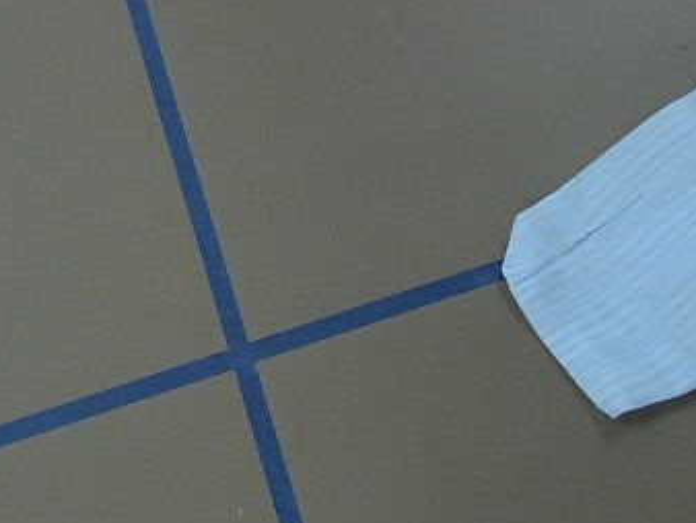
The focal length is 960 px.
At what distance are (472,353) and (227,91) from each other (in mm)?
182

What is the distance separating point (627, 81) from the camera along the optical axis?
0.480m

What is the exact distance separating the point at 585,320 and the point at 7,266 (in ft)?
0.916

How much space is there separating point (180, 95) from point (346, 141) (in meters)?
0.090

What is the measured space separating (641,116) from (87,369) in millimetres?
296

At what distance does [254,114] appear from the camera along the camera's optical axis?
1.595 feet

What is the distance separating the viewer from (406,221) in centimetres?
46.5

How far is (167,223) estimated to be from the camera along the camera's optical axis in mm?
471

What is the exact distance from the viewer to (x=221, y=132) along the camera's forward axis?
1.588 feet

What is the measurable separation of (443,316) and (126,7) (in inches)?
9.30

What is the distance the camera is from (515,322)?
1.470ft

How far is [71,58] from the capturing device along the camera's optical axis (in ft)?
1.643

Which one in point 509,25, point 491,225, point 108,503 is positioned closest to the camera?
point 108,503

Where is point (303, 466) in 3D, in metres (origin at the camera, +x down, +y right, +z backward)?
(0.092, -0.020, -0.434)

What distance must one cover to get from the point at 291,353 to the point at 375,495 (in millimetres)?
75

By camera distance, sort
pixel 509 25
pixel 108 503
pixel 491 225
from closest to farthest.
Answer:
pixel 108 503 → pixel 491 225 → pixel 509 25

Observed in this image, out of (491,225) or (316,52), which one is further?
(316,52)

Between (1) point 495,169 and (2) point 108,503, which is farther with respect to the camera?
(1) point 495,169

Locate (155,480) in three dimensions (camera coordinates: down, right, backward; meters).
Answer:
(0.099, -0.087, -0.435)

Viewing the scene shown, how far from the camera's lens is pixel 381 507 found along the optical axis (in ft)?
1.401

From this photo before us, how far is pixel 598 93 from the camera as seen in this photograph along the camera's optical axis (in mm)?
479

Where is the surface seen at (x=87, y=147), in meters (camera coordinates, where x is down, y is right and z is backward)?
(-0.058, -0.132, -0.486)

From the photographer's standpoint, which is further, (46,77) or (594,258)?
(46,77)
